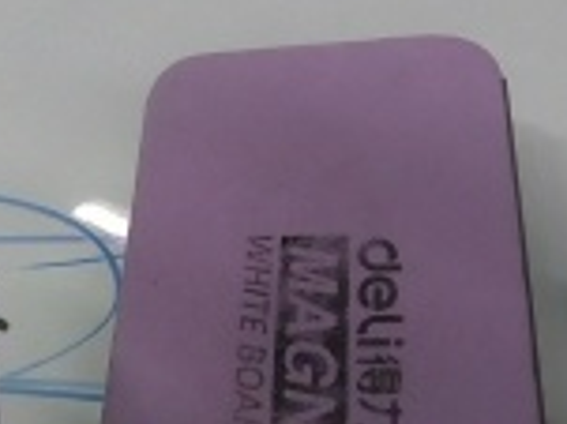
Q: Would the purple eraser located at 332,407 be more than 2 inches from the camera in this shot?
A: Yes
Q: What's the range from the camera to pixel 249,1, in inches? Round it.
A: 7 inches
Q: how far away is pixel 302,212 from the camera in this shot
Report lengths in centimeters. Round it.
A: 10 centimeters
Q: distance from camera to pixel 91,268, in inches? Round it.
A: 5 inches
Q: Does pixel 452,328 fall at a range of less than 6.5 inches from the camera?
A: Yes
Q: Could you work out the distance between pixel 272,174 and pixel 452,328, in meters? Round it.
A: 0.03 meters
